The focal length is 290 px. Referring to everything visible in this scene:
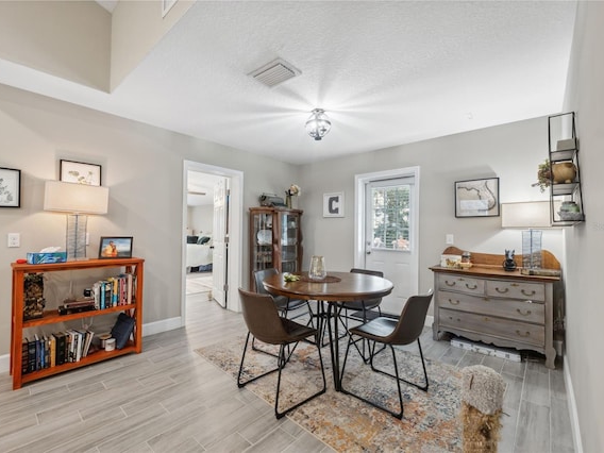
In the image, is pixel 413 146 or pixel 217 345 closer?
pixel 217 345

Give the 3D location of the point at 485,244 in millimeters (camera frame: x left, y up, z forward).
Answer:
(-2166, -207, 3503)

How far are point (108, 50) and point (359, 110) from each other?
2.50 metres

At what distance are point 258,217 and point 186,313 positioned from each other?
72.3 inches

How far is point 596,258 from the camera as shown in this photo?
4.05ft

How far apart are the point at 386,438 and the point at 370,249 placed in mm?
3118

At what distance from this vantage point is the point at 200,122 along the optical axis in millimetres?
3345

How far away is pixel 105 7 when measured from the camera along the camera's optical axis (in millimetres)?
2684

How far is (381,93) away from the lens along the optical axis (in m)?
2.64

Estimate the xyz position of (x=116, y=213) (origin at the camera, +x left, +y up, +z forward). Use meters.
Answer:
(2.07, 0.15, 3.11)

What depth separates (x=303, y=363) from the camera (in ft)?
8.96

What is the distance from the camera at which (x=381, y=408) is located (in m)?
2.04

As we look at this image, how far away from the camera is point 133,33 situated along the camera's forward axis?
2313 mm

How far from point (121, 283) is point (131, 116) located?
1.85 meters

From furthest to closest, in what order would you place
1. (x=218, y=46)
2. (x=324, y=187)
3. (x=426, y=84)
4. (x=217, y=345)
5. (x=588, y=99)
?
(x=324, y=187) → (x=217, y=345) → (x=426, y=84) → (x=218, y=46) → (x=588, y=99)

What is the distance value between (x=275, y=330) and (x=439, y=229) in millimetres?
2811

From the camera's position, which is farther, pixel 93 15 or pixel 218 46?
pixel 93 15

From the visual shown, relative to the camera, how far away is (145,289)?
11.0 ft

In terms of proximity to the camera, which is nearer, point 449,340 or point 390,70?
point 390,70

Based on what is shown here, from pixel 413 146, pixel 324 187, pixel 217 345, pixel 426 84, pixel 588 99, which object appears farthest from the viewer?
pixel 324 187

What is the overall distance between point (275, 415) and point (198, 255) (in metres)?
6.48

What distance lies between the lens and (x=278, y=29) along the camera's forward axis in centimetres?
183

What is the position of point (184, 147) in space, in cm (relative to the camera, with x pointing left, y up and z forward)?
(157, 106, 376)
